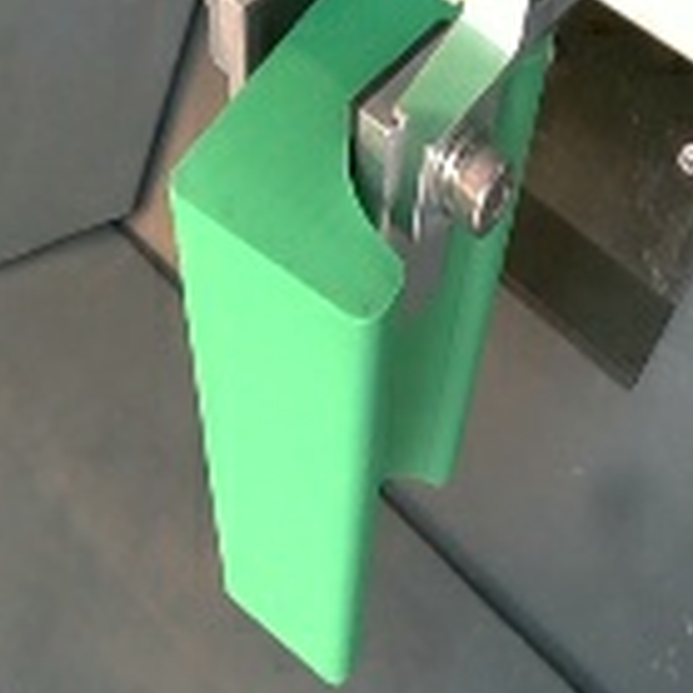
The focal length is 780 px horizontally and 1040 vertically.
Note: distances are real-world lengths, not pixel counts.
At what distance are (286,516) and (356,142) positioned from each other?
0.061 meters

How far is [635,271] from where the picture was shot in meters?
0.371

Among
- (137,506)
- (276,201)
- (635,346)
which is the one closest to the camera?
(276,201)

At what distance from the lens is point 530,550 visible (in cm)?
41.4

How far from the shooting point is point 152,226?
1.632 ft

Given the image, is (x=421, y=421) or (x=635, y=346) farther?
(x=635, y=346)

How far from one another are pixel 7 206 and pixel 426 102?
438mm

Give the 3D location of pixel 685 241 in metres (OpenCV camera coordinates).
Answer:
(0.152, -0.035, 0.361)

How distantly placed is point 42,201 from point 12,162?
25mm

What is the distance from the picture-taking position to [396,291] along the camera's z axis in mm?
106

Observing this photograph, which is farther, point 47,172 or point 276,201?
point 47,172

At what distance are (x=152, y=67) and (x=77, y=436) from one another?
17.1cm

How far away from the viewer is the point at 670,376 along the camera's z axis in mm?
376

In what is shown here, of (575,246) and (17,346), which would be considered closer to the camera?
(575,246)

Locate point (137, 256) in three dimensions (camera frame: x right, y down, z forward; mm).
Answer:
(-135, -43, 497)

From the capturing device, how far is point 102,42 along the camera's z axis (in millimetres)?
454

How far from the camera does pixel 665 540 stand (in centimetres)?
38.5

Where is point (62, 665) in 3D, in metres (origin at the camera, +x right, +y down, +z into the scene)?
(-0.153, 0.129, 0.403)

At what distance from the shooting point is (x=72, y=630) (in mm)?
409

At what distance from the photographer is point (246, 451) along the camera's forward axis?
0.468 ft

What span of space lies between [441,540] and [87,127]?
0.922 ft

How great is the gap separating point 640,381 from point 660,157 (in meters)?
0.079

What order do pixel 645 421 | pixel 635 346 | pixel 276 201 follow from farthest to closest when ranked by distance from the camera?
pixel 645 421 → pixel 635 346 → pixel 276 201
